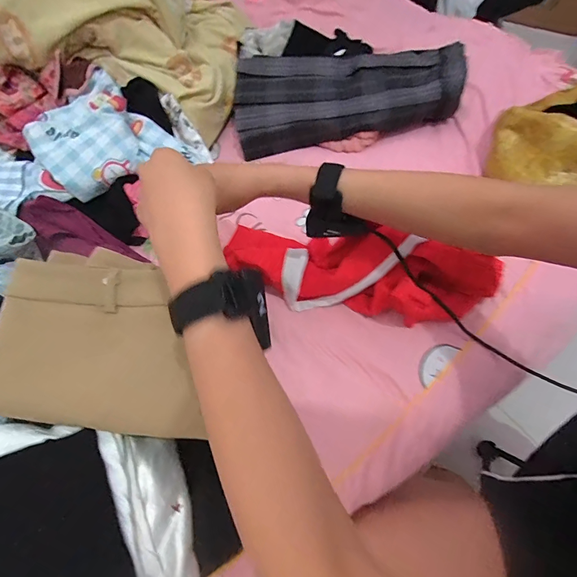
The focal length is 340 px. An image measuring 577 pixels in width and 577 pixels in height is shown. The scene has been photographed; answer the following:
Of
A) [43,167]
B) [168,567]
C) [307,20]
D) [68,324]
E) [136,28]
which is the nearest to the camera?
[168,567]

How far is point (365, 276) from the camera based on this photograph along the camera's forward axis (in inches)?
17.51

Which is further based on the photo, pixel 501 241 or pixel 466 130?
pixel 466 130

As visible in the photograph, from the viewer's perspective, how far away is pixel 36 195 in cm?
51.2

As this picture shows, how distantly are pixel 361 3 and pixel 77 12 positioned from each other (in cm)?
63.1

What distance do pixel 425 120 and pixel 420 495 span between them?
610 mm

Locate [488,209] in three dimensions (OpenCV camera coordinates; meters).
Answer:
(0.178, -0.070, 0.301)

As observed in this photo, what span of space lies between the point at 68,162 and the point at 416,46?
0.745 m

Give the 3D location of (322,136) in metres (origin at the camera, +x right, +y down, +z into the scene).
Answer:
(0.063, -0.284, 0.633)

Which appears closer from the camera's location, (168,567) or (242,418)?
(242,418)

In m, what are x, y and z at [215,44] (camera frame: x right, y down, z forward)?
(-0.150, -0.499, 0.691)

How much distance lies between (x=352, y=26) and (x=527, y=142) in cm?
56.0

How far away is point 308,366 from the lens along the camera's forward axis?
0.444m

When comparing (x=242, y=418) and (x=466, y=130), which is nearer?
(x=242, y=418)

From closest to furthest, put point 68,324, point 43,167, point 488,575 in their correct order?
point 68,324
point 488,575
point 43,167

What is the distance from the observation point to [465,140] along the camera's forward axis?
2.011 ft

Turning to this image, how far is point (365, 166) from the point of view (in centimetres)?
62.6

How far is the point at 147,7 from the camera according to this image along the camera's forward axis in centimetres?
57.2

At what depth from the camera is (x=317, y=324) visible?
476mm

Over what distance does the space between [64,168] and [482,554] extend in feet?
2.450

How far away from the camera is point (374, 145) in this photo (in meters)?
0.617

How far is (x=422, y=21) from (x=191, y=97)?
54.6cm

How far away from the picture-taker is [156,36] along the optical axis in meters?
0.598
